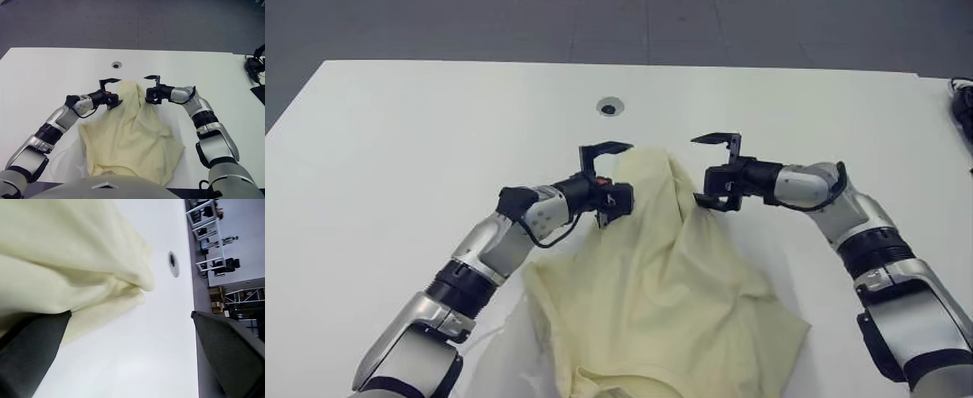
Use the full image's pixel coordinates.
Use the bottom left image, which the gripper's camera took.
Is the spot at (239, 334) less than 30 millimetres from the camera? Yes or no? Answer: No
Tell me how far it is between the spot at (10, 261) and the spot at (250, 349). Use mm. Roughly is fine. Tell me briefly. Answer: Approximately 128 millimetres.
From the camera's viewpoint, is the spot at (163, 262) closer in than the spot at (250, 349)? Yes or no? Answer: No
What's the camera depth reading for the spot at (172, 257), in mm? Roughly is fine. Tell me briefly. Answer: About 316 millimetres.
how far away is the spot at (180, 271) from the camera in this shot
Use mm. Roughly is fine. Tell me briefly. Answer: Roughly 343 millimetres.
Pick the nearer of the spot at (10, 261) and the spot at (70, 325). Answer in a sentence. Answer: The spot at (10, 261) is the nearer one.
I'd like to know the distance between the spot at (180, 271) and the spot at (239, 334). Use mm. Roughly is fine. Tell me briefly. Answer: Estimated: 316 millimetres.
